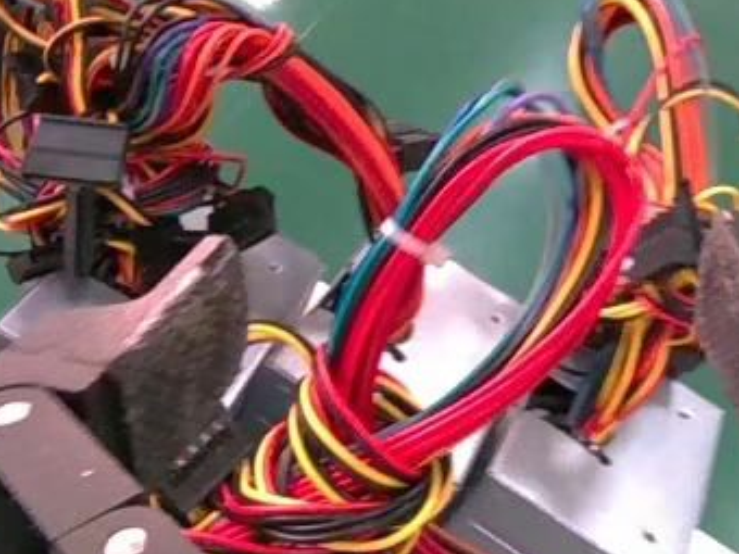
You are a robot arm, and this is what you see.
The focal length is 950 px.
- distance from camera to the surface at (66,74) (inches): 9
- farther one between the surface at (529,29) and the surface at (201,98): surface at (529,29)
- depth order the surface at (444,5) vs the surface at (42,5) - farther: surface at (444,5)
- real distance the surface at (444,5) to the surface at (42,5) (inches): 86
